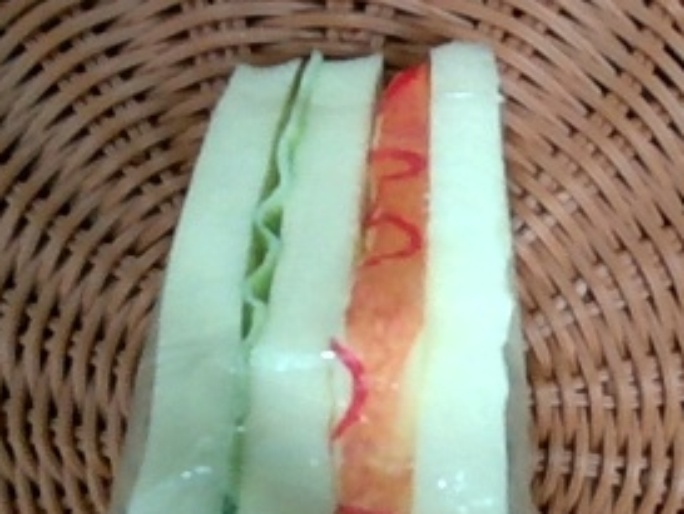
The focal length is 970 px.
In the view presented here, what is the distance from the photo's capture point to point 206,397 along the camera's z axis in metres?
0.140

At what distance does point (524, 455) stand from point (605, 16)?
8.7 cm

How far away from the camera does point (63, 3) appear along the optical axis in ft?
0.626

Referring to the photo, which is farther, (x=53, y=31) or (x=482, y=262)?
(x=53, y=31)

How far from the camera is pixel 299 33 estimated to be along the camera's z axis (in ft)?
0.632

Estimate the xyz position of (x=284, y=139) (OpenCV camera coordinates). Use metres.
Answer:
(-0.009, -0.019, 0.164)

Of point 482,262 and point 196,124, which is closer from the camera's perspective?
point 482,262

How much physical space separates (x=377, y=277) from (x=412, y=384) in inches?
0.71

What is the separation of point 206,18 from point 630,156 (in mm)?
86

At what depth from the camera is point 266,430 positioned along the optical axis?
137mm

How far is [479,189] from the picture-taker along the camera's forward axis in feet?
0.509

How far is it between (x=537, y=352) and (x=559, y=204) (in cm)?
3.1

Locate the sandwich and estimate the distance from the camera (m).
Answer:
[329, 419], 0.138 m

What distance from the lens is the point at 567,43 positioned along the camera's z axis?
0.181 metres

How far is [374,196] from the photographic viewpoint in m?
0.155

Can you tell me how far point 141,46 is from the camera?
19.5 centimetres

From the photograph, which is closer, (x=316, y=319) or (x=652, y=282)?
(x=316, y=319)

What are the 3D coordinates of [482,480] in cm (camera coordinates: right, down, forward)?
(2.0, 3.2, 13.5)
